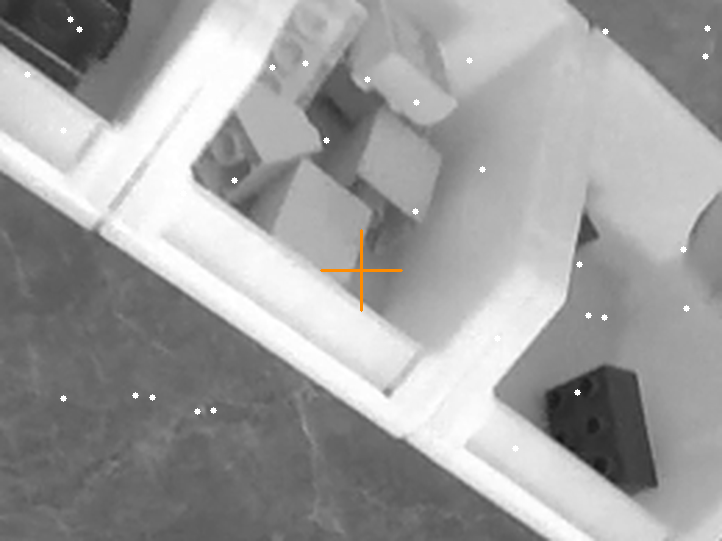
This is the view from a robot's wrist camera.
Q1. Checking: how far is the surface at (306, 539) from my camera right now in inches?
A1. 13.7

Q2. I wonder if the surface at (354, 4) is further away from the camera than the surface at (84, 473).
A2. yes

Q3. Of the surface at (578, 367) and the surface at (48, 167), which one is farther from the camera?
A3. surface at (578, 367)

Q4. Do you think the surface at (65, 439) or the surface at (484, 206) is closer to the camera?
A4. surface at (65, 439)

